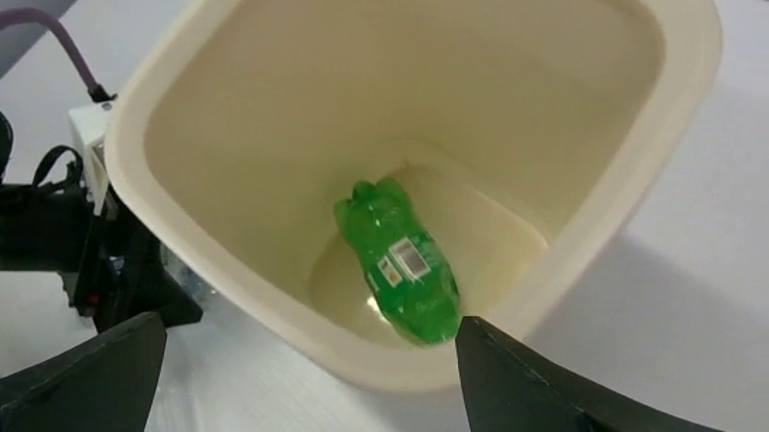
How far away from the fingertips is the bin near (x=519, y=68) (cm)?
22.8 cm
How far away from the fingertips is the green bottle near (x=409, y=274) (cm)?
25.2 cm
